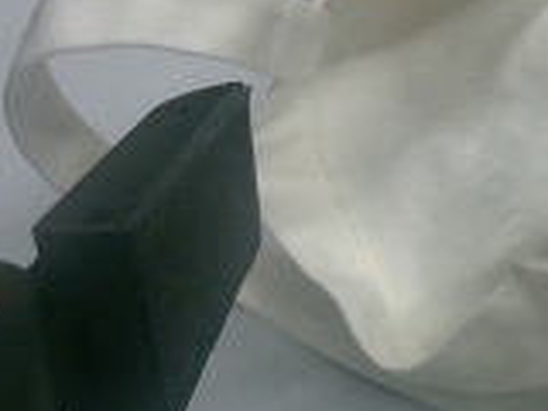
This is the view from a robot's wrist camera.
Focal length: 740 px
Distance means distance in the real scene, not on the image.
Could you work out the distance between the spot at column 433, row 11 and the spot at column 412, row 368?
12.8 cm

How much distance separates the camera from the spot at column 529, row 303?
17.8 cm

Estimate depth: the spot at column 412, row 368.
18.7 cm

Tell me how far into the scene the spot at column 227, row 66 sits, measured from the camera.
34.1 cm

